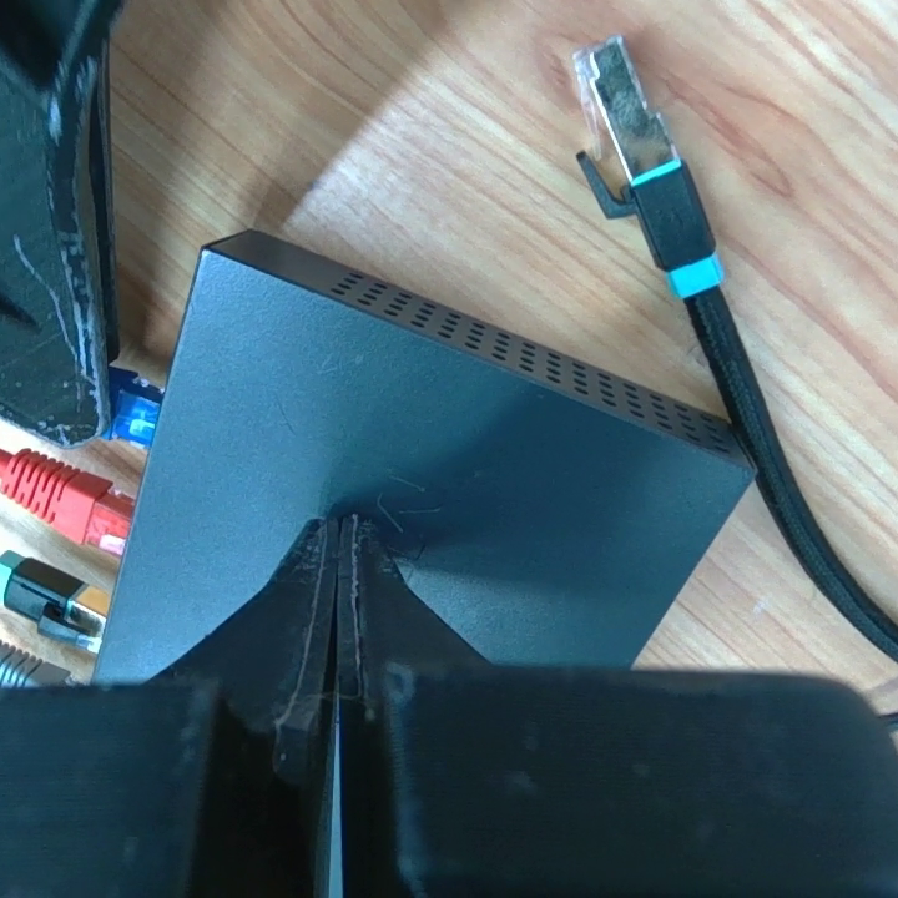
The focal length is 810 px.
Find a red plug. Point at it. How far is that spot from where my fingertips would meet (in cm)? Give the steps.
Where the fingertips would meet: pixel (333, 539), depth ~ 14.9 cm
Red plug: pixel (61, 494), depth ~ 17.7 cm
Ahead = object depth - fingertip depth = 17.7 - 14.9 = 2.8 cm
Right of the fingertips ~ -6.0 cm
Down from the fingertips ~ -0.7 cm
Total distance = sqrt(ahead**2 + right**2 + down**2) = sqrt(2.8**2 + (-6.0)**2 + (-0.7)**2) = 6.7 cm
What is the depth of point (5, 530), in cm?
20.5
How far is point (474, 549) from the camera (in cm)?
14.3
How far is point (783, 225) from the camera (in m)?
0.137
